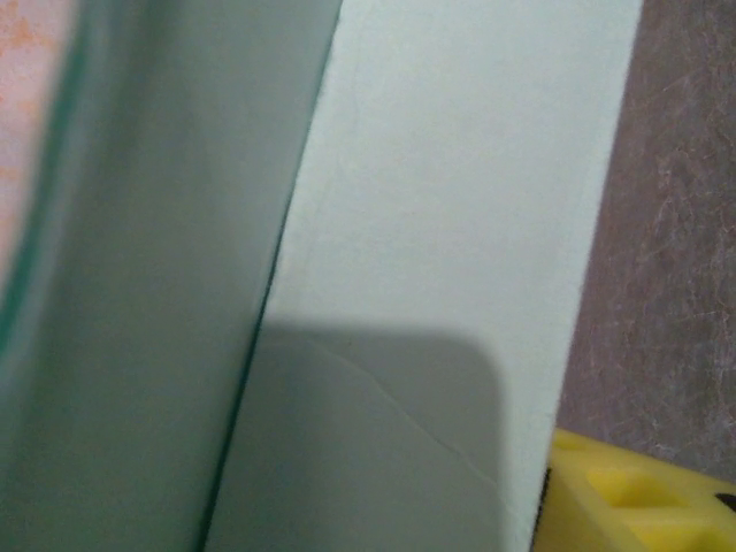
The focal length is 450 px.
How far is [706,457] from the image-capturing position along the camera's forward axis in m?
0.230

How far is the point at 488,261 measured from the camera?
56 mm

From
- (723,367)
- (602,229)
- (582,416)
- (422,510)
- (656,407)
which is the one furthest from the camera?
(602,229)

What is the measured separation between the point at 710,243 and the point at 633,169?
0.111 meters

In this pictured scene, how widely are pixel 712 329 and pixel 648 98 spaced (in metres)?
0.211

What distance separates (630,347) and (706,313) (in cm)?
5.7

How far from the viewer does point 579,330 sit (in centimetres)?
36.3

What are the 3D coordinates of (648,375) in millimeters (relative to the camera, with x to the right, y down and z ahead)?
(179, 62, 281)

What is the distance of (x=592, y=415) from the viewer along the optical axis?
31.8 cm

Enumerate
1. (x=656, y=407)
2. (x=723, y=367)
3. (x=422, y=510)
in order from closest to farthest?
(x=422, y=510), (x=723, y=367), (x=656, y=407)

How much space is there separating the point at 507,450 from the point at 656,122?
0.383 m

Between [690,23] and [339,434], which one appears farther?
[690,23]

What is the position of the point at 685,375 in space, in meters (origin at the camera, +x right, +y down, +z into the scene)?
(0.185, 0.056, 0.256)

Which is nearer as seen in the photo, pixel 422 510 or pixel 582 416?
pixel 422 510

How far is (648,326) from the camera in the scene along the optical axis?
29.3 cm

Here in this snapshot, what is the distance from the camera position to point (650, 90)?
1.186 ft

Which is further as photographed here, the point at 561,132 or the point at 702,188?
the point at 702,188

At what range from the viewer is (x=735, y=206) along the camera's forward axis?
257 mm

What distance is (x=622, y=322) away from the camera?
31.7 centimetres

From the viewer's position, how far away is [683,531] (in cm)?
5.3

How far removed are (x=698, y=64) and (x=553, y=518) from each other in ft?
1.251

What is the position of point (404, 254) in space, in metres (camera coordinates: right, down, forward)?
(0.005, -0.003, 0.057)

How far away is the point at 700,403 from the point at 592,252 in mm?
160
